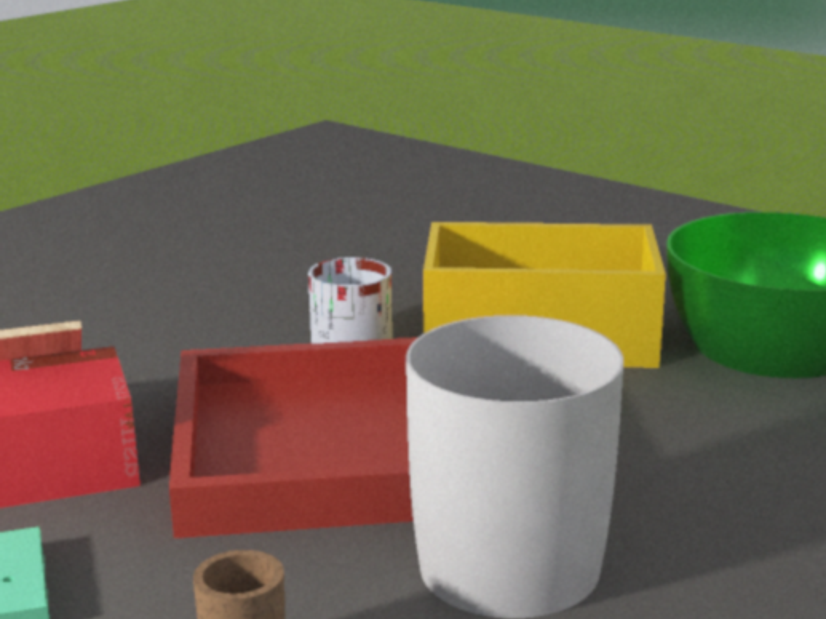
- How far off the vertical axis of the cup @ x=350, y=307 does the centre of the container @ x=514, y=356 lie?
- 0.246 meters
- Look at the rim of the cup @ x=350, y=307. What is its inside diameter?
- 0.043 meters
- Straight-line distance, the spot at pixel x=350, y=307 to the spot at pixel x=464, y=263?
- 0.104 meters
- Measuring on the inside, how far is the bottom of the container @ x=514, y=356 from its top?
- 0.095 meters
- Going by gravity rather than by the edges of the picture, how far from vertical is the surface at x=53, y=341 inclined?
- 47 degrees
